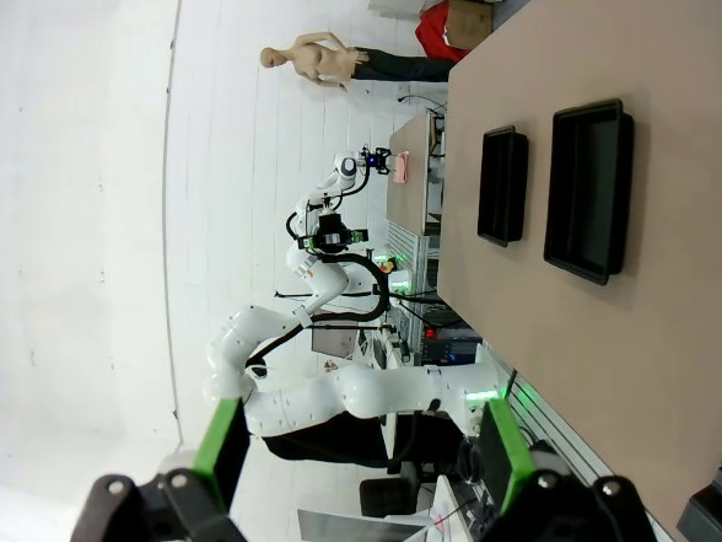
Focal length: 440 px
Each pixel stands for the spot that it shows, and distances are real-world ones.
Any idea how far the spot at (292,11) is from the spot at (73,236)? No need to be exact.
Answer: 271 centimetres
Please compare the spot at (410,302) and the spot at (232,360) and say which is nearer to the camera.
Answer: the spot at (232,360)
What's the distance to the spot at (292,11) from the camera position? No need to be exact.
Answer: 328 centimetres
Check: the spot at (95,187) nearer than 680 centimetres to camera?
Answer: yes
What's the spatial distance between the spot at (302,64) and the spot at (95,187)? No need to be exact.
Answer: 201 centimetres
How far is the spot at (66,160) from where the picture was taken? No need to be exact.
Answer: 310 centimetres
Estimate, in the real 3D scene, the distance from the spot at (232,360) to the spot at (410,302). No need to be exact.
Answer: 131 centimetres
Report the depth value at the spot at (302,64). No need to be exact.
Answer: 315 centimetres
